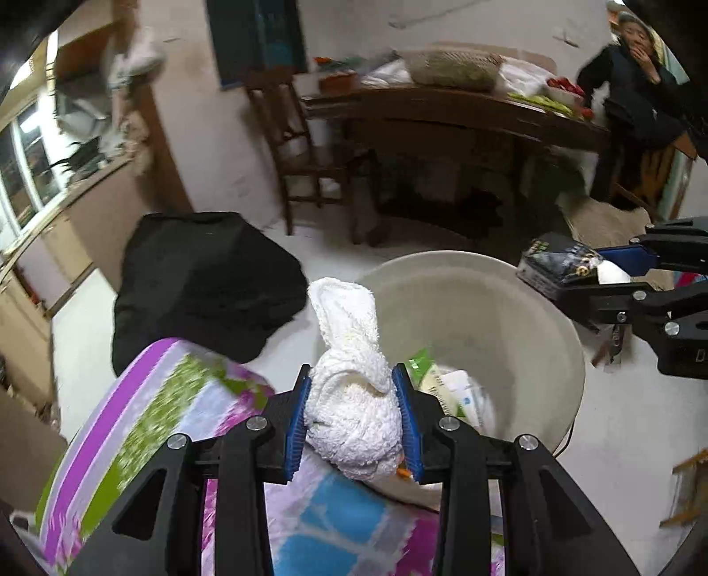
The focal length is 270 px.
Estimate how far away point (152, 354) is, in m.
0.294
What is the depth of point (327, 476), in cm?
18.9
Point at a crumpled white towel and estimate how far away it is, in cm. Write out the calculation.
Position in the image: (350, 390)
Endpoints: (312, 379), (391, 377)
Apparent size = √((391 - 312)² + (379 - 377)²) = 79 px
True size ≈ 3.0 cm
Depth = focal length × true size / apparent size = 270 × 3.0 / 79 = 10.3 cm
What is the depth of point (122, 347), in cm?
80.3
